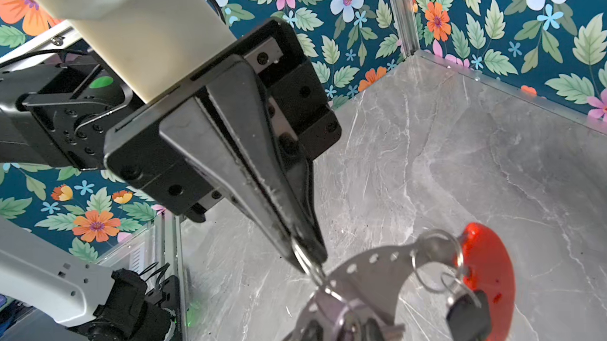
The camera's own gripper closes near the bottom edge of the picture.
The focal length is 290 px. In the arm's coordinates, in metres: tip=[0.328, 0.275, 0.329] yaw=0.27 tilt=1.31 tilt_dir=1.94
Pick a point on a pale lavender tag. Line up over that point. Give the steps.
Pale lavender tag: pixel (347, 339)
Spot straight below the gripper: (337, 334)
Offset right in the image ≈ 0.003 m
Offset up in the image ≈ -0.002 m
Image right, in the arm's axes = (cos(yaw), sin(yaw)) = (cos(0.27), sin(0.27)) = (0.964, 0.267)
Image up, in the arm's axes = (-sin(yaw), cos(yaw)) = (-0.267, 0.964)
Move = offset right * image right + offset up * image up = 0.003 * (0.964, 0.267) + (-0.002) * (-0.267, 0.964) = (0.003, -0.001) m
New position = tip + move = (0.328, 0.275) + (0.003, -0.001) = (0.331, 0.274) m
Length of the move = sqrt(0.003^2 + (-0.001)^2) = 0.003 m
Lined up already (within 0.02 m)? 0.003 < 0.02, so yes
